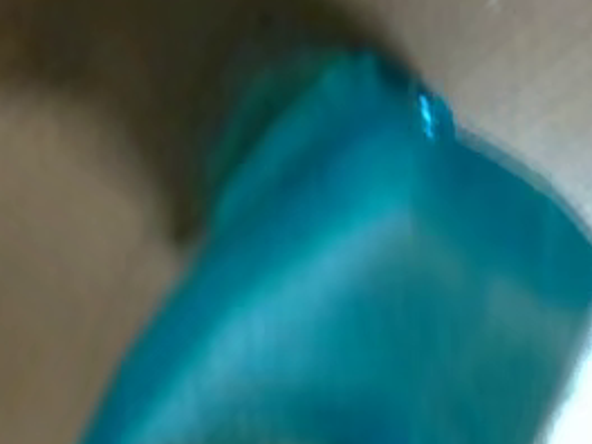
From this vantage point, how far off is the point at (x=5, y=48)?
18.3 centimeters

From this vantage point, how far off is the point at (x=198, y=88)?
18.2 centimeters

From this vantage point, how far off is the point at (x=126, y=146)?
18.7 centimeters

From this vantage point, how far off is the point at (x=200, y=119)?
18.4 centimeters

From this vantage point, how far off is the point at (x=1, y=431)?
21.0 centimeters

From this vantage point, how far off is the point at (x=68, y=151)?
18.8 centimeters

